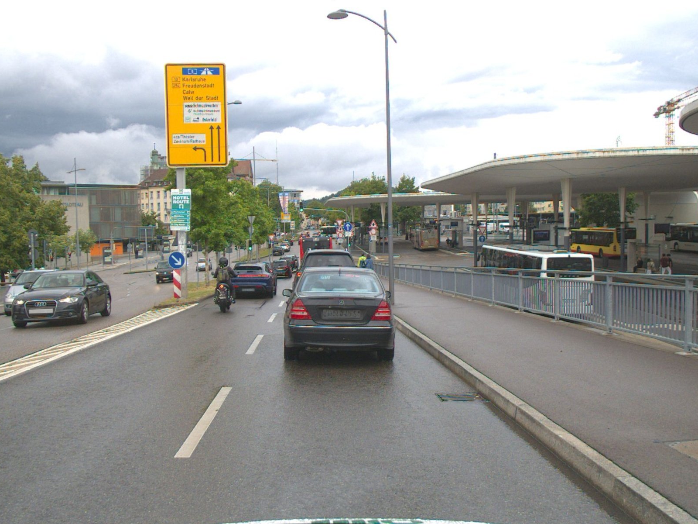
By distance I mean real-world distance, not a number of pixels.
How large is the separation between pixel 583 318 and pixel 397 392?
6355mm

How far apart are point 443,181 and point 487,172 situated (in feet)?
39.4

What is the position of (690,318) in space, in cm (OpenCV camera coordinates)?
(455, 71, 952)

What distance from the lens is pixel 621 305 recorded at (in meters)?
11.7

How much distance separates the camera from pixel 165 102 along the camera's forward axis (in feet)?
92.3

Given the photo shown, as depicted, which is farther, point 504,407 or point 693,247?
point 693,247

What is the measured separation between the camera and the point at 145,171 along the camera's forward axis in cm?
2608

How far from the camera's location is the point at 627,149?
3410 centimetres

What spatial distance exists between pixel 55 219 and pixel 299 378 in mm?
58090

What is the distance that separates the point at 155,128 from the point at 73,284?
7.01 m

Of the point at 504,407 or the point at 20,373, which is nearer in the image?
the point at 504,407

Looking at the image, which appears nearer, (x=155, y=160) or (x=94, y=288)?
(x=94, y=288)

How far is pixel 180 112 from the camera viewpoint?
26322 mm

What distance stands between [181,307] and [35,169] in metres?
45.9

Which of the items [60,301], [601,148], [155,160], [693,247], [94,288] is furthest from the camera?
[693,247]

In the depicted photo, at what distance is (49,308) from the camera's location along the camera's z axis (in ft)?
62.1

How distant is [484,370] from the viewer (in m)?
8.81

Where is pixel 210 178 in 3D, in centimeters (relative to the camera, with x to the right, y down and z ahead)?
(-711, -409, 3601)

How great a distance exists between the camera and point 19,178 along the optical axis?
60.2 metres

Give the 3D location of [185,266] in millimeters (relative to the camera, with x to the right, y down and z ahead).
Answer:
(-5808, 155, 24884)

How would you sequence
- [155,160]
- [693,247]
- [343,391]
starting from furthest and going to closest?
1. [693,247]
2. [155,160]
3. [343,391]

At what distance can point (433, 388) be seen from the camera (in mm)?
8389

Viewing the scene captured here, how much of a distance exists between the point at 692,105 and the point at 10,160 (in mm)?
56826
